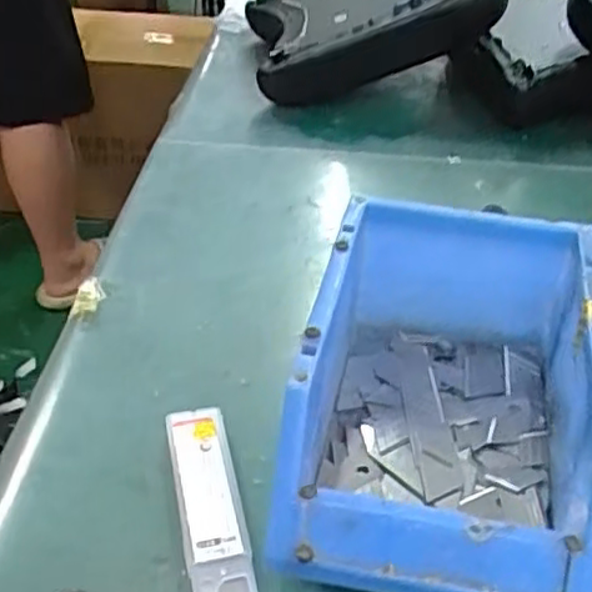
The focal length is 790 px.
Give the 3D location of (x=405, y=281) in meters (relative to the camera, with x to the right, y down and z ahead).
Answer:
(0.056, -0.007, 0.406)

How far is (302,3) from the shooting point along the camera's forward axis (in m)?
0.682

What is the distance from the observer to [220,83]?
0.683m

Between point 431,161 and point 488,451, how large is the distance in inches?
10.80

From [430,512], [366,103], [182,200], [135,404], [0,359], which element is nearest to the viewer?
[430,512]

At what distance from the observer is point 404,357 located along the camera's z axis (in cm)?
39.8

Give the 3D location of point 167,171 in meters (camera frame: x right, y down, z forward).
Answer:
(-0.086, -0.084, 0.533)

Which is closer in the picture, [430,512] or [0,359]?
[430,512]

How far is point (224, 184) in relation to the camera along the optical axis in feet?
1.744

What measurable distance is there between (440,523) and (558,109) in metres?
0.436

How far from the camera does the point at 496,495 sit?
0.327 metres

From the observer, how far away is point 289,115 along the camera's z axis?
0.619 meters

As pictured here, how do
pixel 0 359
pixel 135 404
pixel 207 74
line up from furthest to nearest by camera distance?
pixel 0 359 → pixel 207 74 → pixel 135 404

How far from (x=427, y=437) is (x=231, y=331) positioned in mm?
121

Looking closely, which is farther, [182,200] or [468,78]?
[468,78]

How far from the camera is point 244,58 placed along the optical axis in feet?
2.320

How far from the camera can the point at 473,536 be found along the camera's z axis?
0.892 ft

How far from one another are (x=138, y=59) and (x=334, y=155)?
1001mm

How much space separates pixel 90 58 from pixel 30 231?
1.125 ft

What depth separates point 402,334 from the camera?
0.414m

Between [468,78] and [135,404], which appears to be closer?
[135,404]

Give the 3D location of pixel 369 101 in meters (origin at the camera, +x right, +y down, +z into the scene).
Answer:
(0.058, -0.153, 0.624)

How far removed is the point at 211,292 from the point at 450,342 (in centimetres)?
13.3
